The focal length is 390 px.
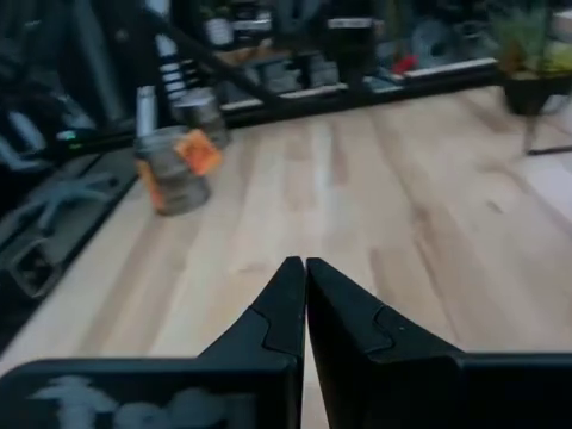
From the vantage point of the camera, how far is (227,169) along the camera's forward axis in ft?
1.88

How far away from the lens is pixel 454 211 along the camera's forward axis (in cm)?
38.5

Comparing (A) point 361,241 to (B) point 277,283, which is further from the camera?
(A) point 361,241

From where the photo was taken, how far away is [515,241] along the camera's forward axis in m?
0.33

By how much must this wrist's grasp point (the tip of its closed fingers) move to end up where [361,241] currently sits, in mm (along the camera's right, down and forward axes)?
(65, 8, 261)

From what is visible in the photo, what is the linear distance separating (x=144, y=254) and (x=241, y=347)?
38.9cm

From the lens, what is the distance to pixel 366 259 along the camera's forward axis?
0.35 m

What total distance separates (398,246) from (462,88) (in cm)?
45.3

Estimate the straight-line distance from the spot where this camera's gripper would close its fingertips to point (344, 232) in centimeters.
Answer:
28.2

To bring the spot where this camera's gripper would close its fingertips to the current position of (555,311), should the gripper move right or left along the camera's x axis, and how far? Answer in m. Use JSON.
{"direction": "right", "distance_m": 0.177}

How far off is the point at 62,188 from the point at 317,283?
3044 mm

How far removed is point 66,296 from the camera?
37.9 centimetres

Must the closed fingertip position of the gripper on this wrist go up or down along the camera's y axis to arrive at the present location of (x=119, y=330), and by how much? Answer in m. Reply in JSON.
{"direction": "down", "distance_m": 0.081}

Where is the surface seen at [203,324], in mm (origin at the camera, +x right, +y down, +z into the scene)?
(-68, 90, 315)

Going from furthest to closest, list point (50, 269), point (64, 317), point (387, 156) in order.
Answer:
point (387, 156) > point (50, 269) > point (64, 317)

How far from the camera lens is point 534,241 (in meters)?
0.33

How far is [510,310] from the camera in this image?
0.899ft

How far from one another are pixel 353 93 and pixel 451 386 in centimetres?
71.0

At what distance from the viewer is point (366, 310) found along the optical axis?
0.07m

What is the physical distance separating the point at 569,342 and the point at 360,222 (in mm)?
197

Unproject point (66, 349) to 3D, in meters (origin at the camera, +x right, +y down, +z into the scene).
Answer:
(-0.184, 0.113, 0.316)

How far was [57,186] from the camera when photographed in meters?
2.72

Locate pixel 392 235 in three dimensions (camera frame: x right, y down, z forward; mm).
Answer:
(101, 20, 371)

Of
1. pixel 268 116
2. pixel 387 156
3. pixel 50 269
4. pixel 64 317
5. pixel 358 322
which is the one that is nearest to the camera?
pixel 358 322

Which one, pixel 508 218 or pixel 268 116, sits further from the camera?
pixel 268 116

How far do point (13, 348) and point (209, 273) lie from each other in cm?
17.9

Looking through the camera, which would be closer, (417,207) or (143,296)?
(143,296)
